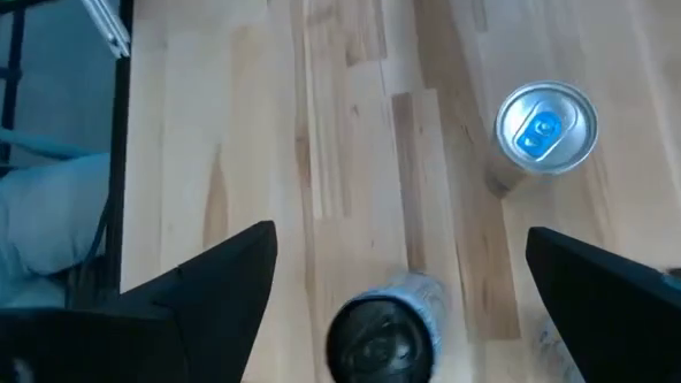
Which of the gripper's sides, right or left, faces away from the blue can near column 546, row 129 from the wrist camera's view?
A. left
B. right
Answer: A
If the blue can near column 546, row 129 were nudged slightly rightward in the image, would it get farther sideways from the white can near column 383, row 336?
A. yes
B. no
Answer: A
